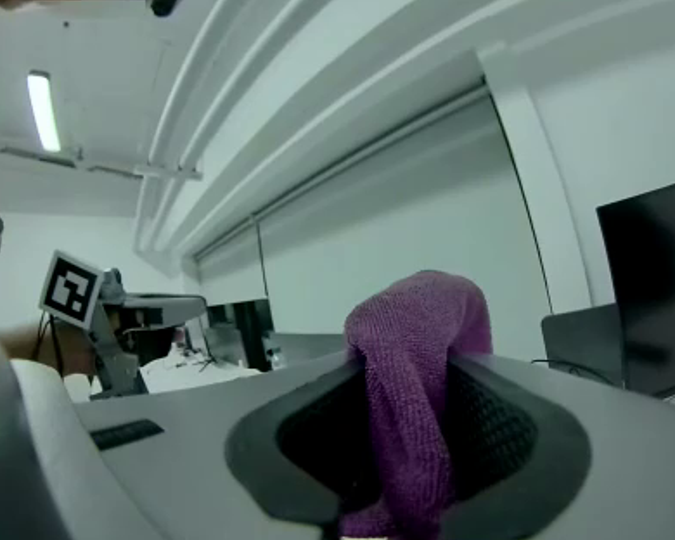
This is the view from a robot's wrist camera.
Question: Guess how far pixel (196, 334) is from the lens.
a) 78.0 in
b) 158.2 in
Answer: a) 78.0 in

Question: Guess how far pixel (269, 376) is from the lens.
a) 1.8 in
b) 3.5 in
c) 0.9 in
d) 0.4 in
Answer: b) 3.5 in

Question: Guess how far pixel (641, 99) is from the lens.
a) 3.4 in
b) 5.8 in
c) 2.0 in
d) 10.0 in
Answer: d) 10.0 in

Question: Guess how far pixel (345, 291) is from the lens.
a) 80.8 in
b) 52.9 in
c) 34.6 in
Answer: b) 52.9 in

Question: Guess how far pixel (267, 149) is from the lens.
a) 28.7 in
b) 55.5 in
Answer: b) 55.5 in

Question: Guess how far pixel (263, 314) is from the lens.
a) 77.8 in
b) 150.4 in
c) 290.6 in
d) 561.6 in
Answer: a) 77.8 in

